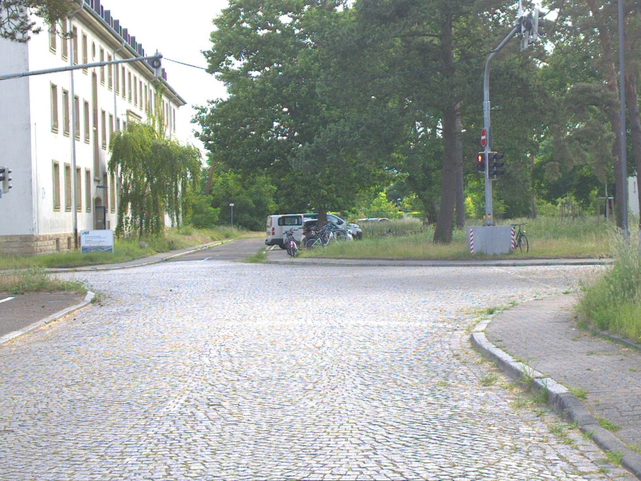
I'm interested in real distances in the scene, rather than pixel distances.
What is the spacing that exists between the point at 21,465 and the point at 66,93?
54300 millimetres

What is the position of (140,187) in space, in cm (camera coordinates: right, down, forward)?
(-987, -287, 7531)

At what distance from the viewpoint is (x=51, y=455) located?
9075 mm

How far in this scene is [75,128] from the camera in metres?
62.9

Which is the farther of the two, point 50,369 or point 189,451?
point 50,369

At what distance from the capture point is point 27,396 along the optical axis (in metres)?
12.3

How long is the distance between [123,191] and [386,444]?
69944 mm

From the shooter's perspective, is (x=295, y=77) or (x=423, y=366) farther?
(x=295, y=77)

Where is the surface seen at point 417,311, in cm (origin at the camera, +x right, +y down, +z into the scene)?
(156, 113, 2208)

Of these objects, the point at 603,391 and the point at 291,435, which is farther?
the point at 603,391

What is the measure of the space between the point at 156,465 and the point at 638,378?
4969 millimetres

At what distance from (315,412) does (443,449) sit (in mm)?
1975

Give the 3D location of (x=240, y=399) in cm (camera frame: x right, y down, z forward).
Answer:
(-68, 134, 1166)

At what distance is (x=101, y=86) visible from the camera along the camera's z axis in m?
71.0

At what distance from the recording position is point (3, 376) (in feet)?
46.2

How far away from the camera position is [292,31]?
64768 millimetres

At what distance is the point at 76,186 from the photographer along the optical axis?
207 ft

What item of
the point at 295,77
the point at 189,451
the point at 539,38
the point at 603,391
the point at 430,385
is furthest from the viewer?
the point at 295,77

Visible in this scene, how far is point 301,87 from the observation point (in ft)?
203

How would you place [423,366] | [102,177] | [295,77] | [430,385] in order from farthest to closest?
[102,177]
[295,77]
[423,366]
[430,385]

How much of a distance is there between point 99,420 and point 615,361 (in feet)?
17.3

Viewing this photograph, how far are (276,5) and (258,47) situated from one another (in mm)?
2672

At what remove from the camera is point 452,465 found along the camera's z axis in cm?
849
